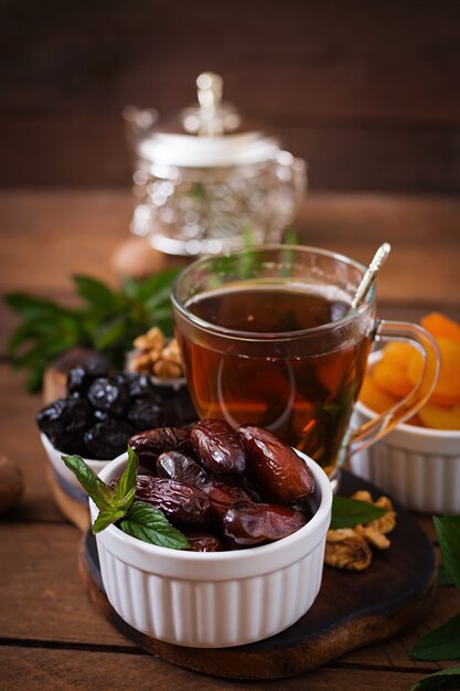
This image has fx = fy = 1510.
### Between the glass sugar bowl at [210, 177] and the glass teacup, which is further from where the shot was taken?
The glass sugar bowl sits farther back.

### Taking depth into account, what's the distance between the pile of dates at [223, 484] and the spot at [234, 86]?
Around 71.1 cm.

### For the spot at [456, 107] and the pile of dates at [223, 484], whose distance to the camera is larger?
The spot at [456, 107] is the farther one.

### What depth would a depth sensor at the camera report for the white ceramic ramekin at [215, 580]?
Roughly 56.9 cm from the viewpoint.

